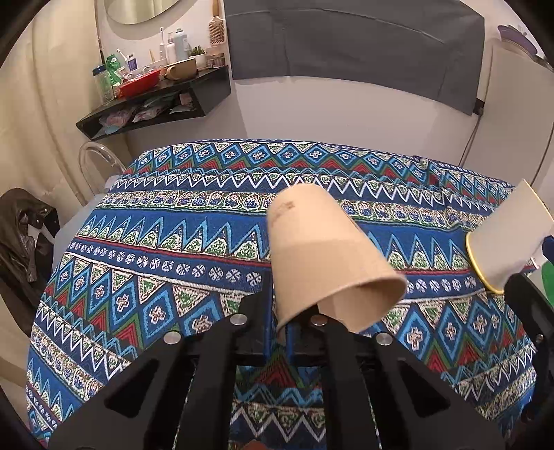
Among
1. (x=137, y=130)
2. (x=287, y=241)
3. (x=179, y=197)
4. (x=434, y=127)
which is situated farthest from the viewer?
(x=137, y=130)

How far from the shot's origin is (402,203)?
7.74 inches

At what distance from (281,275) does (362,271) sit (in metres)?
0.038

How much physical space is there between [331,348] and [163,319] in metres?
0.118

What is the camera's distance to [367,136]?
845 millimetres

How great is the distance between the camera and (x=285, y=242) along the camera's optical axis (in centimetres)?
11.1

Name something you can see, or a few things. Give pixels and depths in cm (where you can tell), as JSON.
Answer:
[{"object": "clear chair", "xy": [94, 156]}, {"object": "brown paper cup", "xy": [322, 256], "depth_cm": 9.0}, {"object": "patterned tablecloth", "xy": [156, 242], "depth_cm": 16.9}]

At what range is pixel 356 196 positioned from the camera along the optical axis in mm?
203

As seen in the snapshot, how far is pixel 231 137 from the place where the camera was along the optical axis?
3.075 feet

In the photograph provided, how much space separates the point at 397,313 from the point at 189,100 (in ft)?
2.580

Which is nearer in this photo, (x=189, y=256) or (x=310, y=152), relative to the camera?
(x=189, y=256)

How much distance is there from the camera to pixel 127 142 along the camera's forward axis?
3.017 ft

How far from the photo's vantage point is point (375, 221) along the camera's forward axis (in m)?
0.180

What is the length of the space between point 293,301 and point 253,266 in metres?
0.074

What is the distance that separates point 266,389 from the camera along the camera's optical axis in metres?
0.096

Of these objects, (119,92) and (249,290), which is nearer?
(249,290)

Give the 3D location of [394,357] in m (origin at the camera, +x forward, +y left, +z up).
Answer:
(0.054, -0.040, -0.045)

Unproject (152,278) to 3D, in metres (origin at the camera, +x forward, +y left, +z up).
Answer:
(0.144, 0.098, -0.042)
